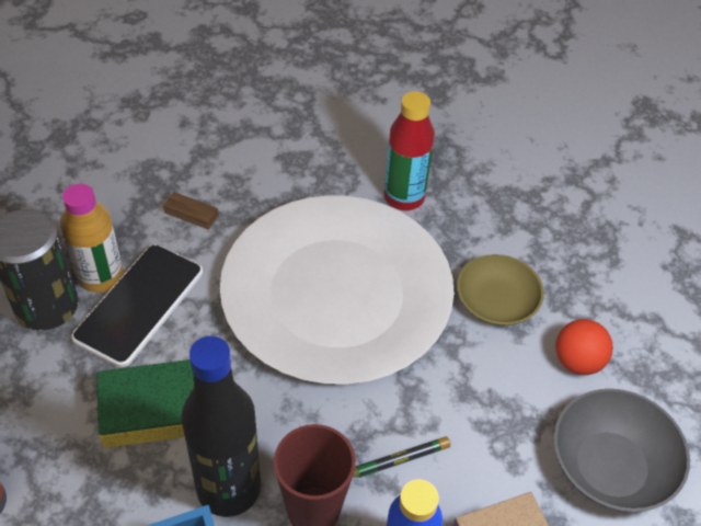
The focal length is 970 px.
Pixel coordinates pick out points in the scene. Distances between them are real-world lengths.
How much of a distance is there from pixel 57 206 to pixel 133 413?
309 millimetres

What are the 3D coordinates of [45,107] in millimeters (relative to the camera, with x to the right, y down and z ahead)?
(-376, -191, 1201)

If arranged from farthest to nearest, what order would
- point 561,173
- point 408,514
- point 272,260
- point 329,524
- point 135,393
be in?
point 561,173
point 272,260
point 135,393
point 329,524
point 408,514

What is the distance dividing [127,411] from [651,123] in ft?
2.414

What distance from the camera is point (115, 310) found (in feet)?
3.319

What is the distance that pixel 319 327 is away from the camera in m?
1.014

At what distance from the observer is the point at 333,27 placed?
131.6 cm

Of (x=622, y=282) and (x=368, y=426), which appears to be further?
(x=622, y=282)

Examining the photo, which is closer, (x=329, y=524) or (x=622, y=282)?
(x=329, y=524)

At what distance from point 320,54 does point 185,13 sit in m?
0.199

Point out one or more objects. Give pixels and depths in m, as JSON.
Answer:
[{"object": "can", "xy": [35, 271], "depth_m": 0.924}, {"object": "bottle", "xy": [220, 432], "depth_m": 0.771}, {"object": "ball", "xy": [584, 346], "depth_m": 0.955}, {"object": "block", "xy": [191, 210], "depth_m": 1.091}]

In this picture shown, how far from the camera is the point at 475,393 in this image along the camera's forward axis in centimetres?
97.7

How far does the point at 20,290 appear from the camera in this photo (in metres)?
0.943

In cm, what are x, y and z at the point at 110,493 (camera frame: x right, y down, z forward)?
(-22.1, 21.2, 89.7)

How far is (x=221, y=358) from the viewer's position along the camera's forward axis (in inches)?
28.37

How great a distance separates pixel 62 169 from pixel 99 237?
20.7 cm

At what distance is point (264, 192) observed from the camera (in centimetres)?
113.0

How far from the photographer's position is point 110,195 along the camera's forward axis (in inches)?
44.03
